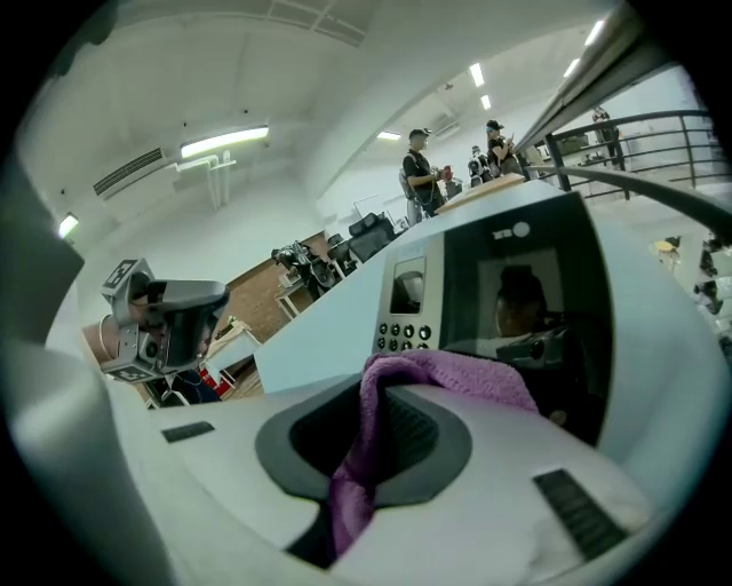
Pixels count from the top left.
> Which of these is closer to the viewer: the purple cloth @ (458, 372) or the keys @ (407, 332)?
purple cloth
> Now find how far the purple cloth @ (458, 372) is from point (283, 235). [inches] A rough figure will do. Just the number.
154
> What distance is point (508, 220) from the camera at, in inches? A rough figure will do. Just the number.
3
> depth check: point (361, 300) vs point (255, 181), which is farther
point (255, 181)
